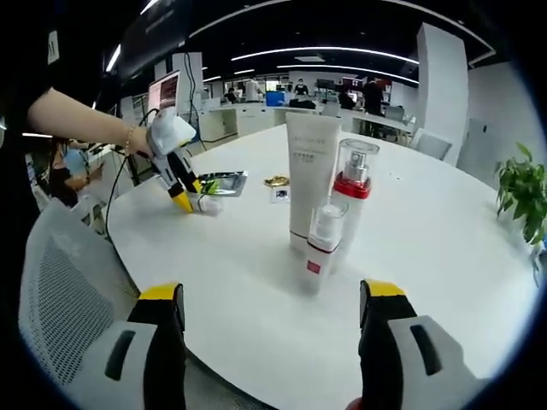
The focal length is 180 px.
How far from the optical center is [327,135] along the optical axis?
0.16 m

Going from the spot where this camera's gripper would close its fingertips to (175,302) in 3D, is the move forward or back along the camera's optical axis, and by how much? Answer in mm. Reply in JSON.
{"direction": "back", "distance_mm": 50}

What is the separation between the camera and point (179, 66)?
306.7cm

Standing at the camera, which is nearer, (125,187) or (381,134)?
(125,187)

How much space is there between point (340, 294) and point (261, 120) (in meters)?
2.82

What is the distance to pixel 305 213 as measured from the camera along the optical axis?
0.22m

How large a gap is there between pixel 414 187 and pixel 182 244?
60.6cm

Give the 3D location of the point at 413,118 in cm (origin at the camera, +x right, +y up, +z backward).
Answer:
(333.0, 204.7, -287.2)

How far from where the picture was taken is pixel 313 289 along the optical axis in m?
0.20

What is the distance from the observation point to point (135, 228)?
31.2 centimetres

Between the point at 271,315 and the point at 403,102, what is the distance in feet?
21.99

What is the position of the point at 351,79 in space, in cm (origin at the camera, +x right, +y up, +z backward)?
(226.7, 356.3, -378.5)

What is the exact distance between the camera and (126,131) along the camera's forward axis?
233 mm

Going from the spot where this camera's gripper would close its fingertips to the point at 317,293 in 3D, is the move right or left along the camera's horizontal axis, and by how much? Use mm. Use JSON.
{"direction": "right", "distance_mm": 47}

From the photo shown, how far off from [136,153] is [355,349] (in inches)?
18.37

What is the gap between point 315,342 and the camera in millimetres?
150

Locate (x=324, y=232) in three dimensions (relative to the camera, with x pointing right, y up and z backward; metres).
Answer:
(0.046, -0.024, -0.152)

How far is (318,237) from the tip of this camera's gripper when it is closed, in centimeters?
5.0

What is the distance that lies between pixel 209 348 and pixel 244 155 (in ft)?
1.90

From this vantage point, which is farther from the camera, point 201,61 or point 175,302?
point 201,61

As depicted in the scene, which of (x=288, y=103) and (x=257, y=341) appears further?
(x=288, y=103)

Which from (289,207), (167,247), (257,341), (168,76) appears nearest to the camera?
(257,341)

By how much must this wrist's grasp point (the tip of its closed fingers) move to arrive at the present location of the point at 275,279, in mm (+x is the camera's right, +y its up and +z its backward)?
(-5, -42, -97)

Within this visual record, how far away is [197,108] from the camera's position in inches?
122.58

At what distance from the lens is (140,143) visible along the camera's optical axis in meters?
0.26

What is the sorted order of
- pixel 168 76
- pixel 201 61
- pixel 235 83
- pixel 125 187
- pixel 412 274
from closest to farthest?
1. pixel 412 274
2. pixel 168 76
3. pixel 125 187
4. pixel 201 61
5. pixel 235 83

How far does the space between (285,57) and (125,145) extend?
6205 mm
